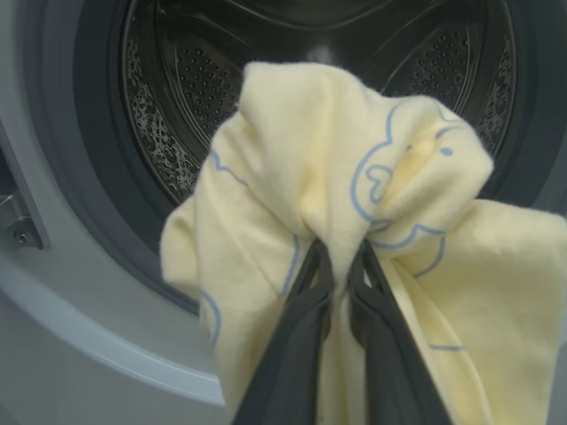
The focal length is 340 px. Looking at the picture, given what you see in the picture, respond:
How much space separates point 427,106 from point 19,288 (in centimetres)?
30.1

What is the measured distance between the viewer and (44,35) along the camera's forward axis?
0.172 m

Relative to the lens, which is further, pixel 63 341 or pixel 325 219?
pixel 63 341

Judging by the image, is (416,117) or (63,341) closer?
(416,117)

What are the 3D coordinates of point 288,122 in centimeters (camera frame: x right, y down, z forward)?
(0.2, -2.7, 10.2)

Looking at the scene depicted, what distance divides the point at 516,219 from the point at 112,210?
0.754 feet

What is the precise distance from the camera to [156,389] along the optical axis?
1.024 ft

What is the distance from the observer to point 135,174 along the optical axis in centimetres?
27.1

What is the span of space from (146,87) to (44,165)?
0.320ft

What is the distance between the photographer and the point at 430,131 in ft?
0.329

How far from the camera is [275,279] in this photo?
0.103 meters

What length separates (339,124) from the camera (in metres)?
0.100

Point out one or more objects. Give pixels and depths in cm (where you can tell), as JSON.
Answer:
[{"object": "clothes", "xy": [340, 157], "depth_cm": 9.7}, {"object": "drum", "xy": [187, 93]}]

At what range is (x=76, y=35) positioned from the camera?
17.4 centimetres

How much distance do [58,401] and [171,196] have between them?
21.1 centimetres

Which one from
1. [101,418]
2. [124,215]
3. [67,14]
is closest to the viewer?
[67,14]

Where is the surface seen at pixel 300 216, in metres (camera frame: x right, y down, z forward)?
(0.005, 0.001, 0.102)

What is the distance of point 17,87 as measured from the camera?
0.619ft
